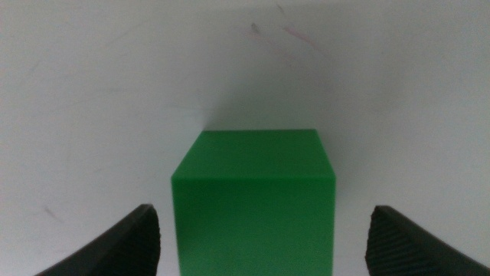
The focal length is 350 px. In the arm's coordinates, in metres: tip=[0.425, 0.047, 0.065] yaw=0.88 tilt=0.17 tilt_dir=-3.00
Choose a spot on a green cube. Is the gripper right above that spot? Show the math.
Green cube: pixel (253, 201)
Going straight down, the gripper lands at: (264, 229)
Error right in the image ≈ -0.004 m
Error up in the image ≈ 0.011 m
Image right, in the arm's axes = (cos(yaw), sin(yaw)) = (cos(0.88), sin(0.88)) = (0.637, 0.771)
Image up, in the arm's axes = (-sin(yaw), cos(yaw)) = (-0.771, 0.637)
Move = error right × image right + error up × image up = -0.004 × (0.637, 0.771) + 0.011 × (-0.771, 0.637) = (-0.011, 0.004) m
New position = tip + move = (0.425, 0.047) + (-0.011, 0.004) = (0.414, 0.051) m
Length of the move = √((-0.011)² + 0.004²) = 0.012 m
Lined up (within 0.02 m)? 0.012 < 0.02, so yes
